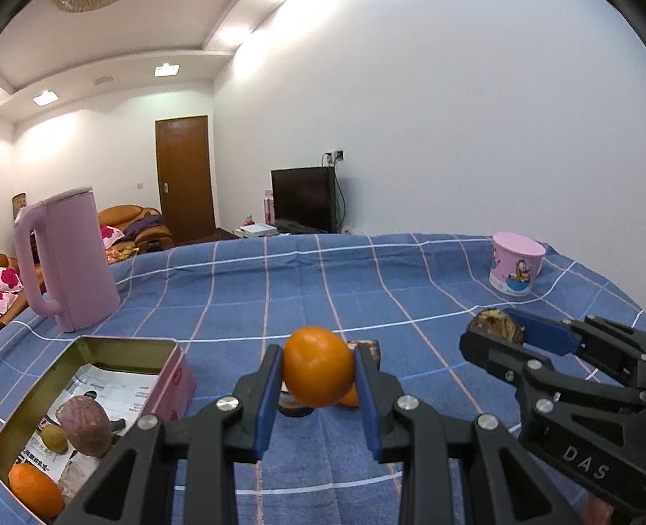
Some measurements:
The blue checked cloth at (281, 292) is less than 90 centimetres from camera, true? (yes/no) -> yes
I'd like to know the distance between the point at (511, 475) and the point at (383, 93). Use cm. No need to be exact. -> roughly 164 centimetres
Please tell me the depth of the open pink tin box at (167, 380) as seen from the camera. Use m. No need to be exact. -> roughly 0.17 metres
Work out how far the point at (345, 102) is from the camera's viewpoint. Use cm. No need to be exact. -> roughly 154 centimetres
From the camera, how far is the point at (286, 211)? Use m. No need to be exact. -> roughly 2.09 metres
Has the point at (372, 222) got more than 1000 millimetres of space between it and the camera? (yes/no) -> yes
